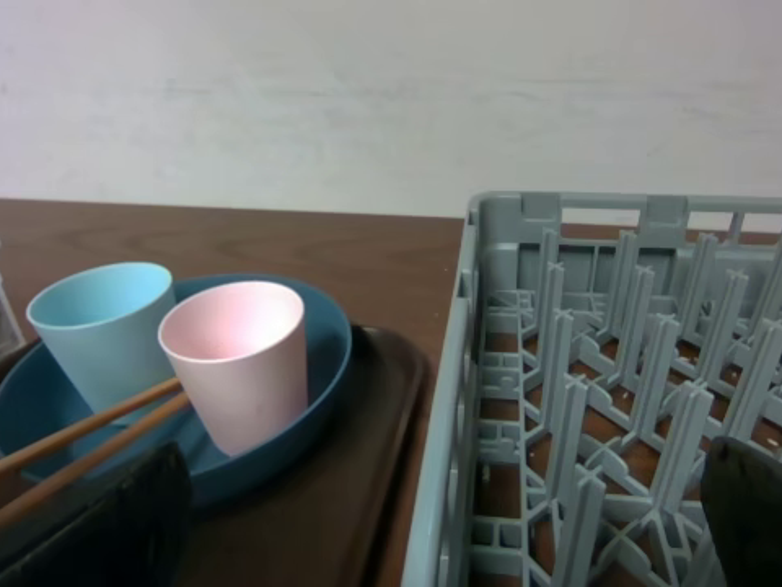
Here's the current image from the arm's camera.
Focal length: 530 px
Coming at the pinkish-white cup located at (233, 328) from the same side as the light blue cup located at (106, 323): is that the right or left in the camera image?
left
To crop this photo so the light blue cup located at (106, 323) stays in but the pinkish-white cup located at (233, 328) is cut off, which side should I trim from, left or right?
right
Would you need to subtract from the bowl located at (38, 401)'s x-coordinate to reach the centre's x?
no
